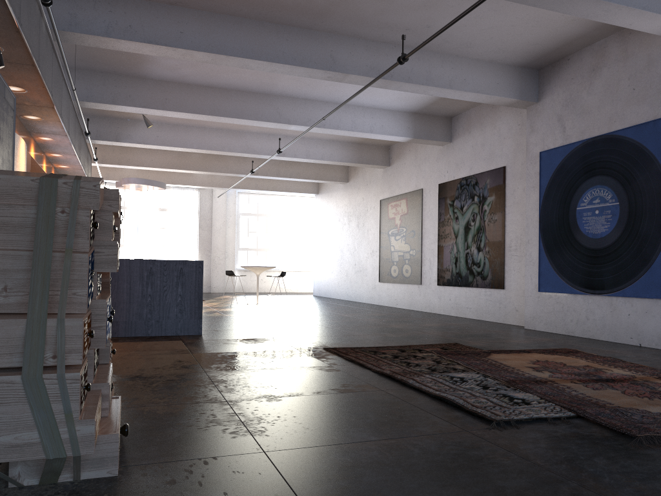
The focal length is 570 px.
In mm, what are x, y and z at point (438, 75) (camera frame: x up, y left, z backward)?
(2621, -1183, -8090)

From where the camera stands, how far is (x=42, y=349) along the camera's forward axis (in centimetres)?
207

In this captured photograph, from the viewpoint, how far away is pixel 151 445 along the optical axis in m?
2.74

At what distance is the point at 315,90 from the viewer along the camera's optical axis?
9.87 m

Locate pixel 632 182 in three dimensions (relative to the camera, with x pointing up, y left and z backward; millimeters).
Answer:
(961, -3426, -7043)

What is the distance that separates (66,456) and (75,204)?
977 mm

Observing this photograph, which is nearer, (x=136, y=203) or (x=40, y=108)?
(x=40, y=108)

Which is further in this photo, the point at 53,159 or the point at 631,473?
the point at 53,159

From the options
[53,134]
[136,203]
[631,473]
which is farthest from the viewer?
[136,203]

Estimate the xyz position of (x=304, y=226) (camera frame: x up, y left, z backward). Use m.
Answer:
(1.34, 1.99, -22.50)

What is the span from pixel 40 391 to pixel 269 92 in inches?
342

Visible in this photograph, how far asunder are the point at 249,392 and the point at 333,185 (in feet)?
47.7

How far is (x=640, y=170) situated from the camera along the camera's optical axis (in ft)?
22.8

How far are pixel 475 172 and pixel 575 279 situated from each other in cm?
345

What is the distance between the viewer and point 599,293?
24.6ft

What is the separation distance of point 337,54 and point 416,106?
354cm

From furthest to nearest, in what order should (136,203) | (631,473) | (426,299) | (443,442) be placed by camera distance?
(136,203)
(426,299)
(443,442)
(631,473)

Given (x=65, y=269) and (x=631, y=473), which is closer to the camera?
(x=65, y=269)

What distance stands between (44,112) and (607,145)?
7.07m

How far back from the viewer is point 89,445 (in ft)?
6.85

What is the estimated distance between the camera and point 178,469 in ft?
7.93

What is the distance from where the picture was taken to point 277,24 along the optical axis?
23.8 feet

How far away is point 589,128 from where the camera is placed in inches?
305
